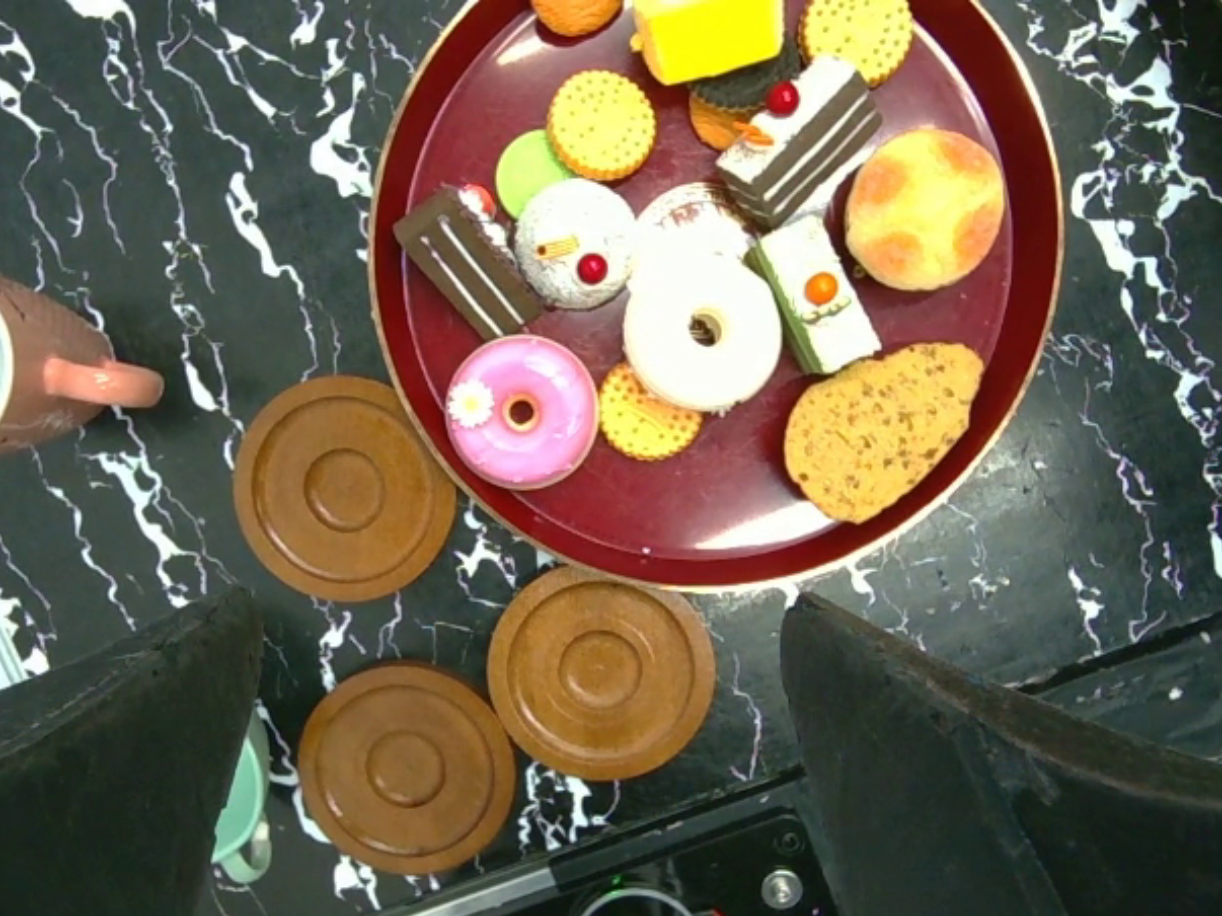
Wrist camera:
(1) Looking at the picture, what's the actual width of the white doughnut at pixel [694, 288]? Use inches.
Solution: Roughly 2.7 in.
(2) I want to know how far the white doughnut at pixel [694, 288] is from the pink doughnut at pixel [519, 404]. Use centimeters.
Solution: Around 9.1 cm.
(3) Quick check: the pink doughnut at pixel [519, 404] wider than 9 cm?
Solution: no
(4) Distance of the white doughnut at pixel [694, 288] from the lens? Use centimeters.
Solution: Its depth is about 37.4 cm.
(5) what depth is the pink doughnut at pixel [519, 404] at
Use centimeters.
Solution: I'd say 39.4 cm.
